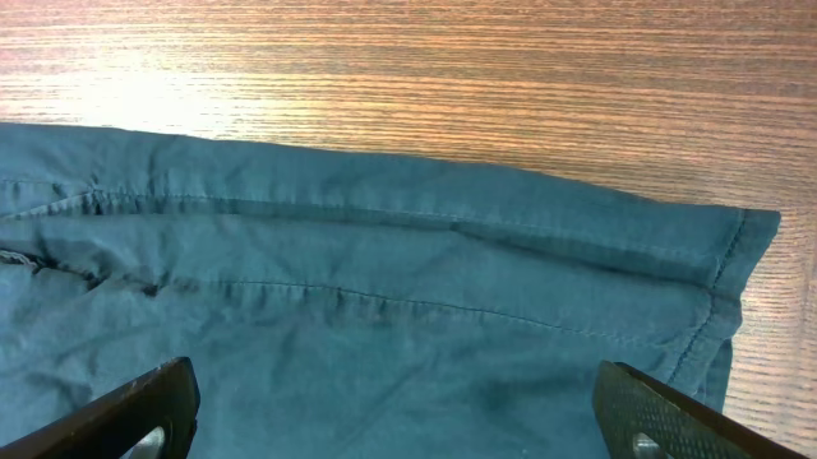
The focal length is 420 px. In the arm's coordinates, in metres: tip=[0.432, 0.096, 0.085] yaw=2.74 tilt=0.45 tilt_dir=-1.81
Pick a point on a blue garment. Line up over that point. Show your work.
Blue garment: pixel (396, 297)
Spot straight below the gripper: (421, 310)
Error right in the image ~ -0.011 m
Error up in the image ~ 0.005 m
Image right, in the arm's axes = (cos(yaw), sin(yaw)) = (cos(2.74), sin(2.74)) = (-0.920, 0.391)
Image up, in the arm's axes = (-sin(yaw), cos(yaw)) = (-0.391, -0.920)
Move = error right * image right + error up * image up = -0.011 * (-0.920, 0.391) + 0.005 * (-0.391, -0.920) = (0.008, -0.009) m
Goal = tip + move = (0.432, 0.096) + (0.008, -0.009) = (0.440, 0.087) m
Length of the move = sqrt(0.008**2 + (-0.009)**2) = 0.012 m
Already lined up (within 0.02 m)? 0.012 < 0.02, so yes
